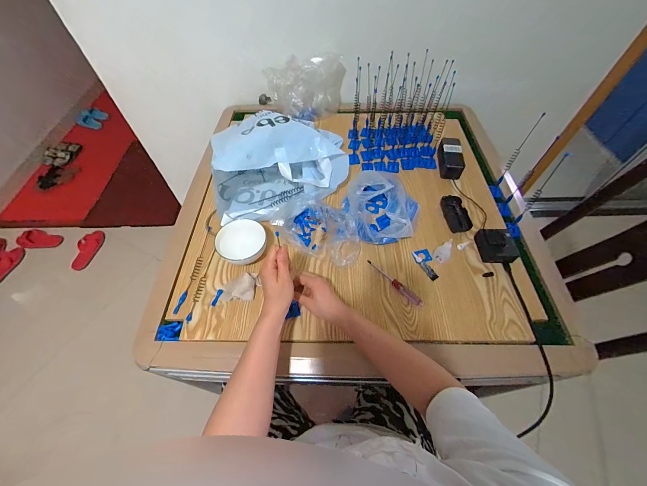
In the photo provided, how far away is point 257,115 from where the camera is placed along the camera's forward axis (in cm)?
75.8

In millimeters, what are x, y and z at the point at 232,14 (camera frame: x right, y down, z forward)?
(-353, -885, 1061)

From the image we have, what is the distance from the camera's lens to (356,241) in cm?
64.1

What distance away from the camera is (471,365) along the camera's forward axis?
2.620 feet

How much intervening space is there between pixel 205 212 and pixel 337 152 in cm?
38.9

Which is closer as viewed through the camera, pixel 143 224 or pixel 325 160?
pixel 325 160

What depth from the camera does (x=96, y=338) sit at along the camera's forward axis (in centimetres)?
158.1

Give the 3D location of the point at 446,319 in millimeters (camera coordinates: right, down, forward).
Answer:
(257, 159, 573)

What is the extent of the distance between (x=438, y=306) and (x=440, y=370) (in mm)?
179

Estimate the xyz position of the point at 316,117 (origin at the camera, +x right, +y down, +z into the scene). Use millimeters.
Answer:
(-24, -442, 964)

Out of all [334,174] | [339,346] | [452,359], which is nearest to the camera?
[339,346]

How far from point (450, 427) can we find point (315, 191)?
578 millimetres

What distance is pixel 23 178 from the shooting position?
195.7 centimetres

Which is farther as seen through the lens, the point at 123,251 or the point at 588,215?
the point at 123,251

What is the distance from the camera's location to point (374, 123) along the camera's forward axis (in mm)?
896

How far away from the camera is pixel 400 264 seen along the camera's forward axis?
0.641 metres

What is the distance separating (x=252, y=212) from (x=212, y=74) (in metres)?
0.825

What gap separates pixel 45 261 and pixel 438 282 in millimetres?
2154

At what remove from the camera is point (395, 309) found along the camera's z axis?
0.583m

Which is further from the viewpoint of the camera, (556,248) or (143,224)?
(143,224)

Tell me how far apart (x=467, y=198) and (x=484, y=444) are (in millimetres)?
603

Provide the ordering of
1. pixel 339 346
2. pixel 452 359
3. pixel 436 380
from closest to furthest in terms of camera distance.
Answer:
pixel 436 380
pixel 339 346
pixel 452 359

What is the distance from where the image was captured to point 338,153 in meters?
0.723
